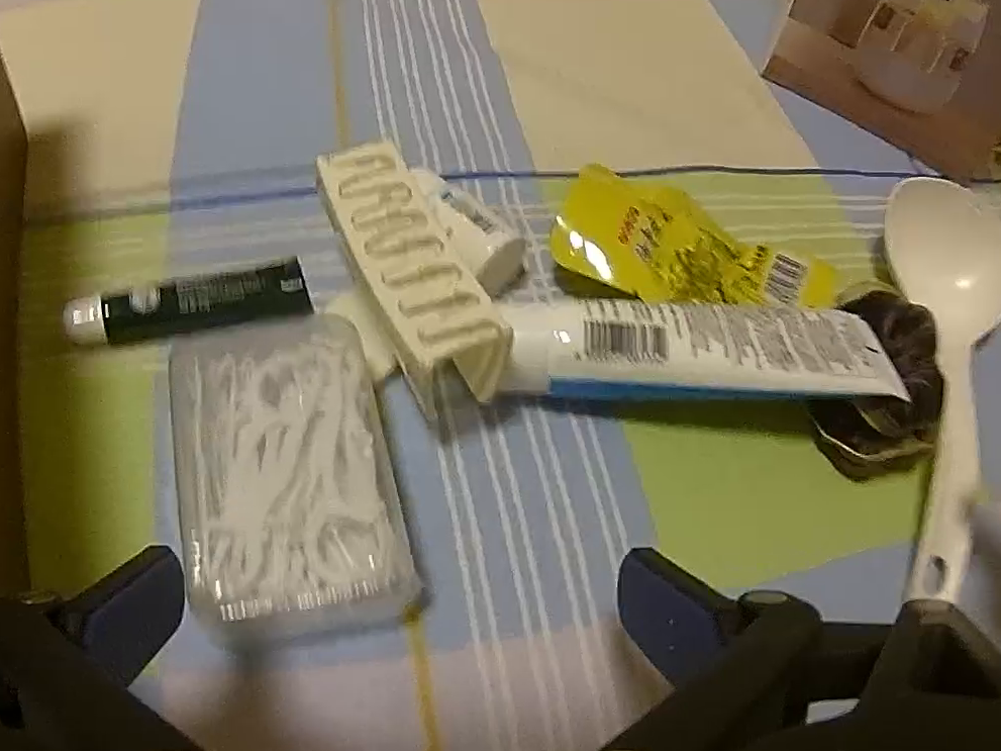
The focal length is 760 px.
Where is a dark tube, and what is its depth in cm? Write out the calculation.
Location: (184, 311)
Endpoints: (65, 329), (306, 284)
Apparent size = √((306 - 65)² + (329 - 284)²) = 245 px
Physical size ≈ 7.9 cm
Distance = focal length · physical size / apparent size = 760 · 7.9 / 245 = 24.5 cm
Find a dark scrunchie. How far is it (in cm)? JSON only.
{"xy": [917, 361], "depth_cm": 21.0}
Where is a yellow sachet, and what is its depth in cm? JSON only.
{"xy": [671, 241], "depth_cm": 24.4}
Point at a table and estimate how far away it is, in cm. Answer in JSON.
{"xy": [518, 65], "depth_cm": 31.7}
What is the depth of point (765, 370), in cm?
19.8
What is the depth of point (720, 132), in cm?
30.4
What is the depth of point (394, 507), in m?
0.19
